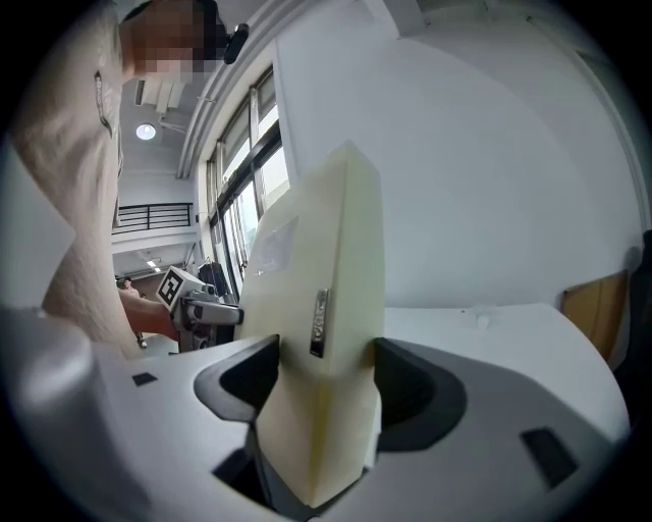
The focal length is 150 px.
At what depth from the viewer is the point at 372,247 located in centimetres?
10.2

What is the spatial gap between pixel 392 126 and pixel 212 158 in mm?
4674

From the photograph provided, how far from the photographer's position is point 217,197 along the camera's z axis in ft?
8.973

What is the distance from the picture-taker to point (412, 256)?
68.3 centimetres

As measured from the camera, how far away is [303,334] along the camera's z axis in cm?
8.6

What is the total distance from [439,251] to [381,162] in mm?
526

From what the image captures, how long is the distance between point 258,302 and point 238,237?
2.619m

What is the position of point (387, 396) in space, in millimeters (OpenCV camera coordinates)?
(32, 72, 63)

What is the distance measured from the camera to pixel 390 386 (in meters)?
0.062

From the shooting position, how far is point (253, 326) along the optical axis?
0.132 meters

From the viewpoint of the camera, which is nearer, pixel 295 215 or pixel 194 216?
pixel 295 215

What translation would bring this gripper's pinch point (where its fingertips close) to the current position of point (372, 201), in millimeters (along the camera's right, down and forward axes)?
(41, -98, 4)

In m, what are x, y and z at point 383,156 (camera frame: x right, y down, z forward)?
(0.290, -0.539, 0.684)

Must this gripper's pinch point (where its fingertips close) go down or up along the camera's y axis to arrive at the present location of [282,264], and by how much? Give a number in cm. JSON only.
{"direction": "up", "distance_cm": 5.0}

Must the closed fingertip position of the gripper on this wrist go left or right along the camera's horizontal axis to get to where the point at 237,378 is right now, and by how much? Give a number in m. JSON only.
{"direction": "left", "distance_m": 0.029}

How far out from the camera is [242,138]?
7.061 ft

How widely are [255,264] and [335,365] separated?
13.6 centimetres

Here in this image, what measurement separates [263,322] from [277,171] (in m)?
1.957

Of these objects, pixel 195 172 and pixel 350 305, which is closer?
pixel 350 305

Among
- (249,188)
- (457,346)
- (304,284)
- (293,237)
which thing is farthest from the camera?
(249,188)

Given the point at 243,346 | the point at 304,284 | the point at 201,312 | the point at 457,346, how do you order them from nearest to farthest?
the point at 243,346 < the point at 304,284 < the point at 201,312 < the point at 457,346

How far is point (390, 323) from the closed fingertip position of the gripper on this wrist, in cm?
57.2

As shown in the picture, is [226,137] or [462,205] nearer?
[462,205]

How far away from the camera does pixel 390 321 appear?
0.588 metres

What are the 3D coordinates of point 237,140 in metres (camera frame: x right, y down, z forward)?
(-1.744, -2.340, 2.288)

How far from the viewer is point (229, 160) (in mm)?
2538

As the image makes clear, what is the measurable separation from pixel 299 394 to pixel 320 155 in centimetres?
113.4
